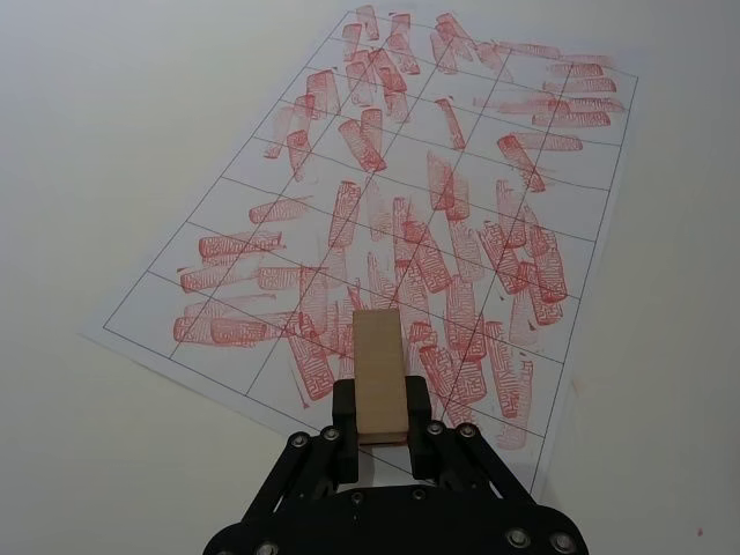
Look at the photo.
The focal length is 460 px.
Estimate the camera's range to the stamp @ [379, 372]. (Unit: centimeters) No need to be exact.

I'd estimate 17 centimeters.

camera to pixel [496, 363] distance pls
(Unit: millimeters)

Roughly 181 millimeters.

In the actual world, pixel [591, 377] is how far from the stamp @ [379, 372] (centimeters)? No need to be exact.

Just about 8 centimeters.

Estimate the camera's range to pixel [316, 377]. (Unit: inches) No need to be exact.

It's roughly 7 inches from the lens.

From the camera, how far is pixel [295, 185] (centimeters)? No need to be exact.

Roughly 22 centimeters from the viewpoint.

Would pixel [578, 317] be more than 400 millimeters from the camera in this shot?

nope

